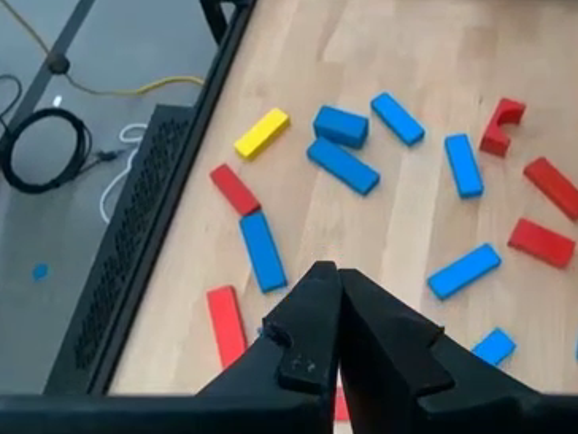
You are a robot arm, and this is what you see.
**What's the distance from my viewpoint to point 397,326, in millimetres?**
About 76mm.

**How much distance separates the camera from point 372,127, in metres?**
0.640m, roughly.

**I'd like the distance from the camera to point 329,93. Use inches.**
Roughly 26.5in.

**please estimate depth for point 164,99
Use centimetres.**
Roughly 182.2cm.

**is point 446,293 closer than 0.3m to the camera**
no

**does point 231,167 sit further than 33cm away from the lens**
yes

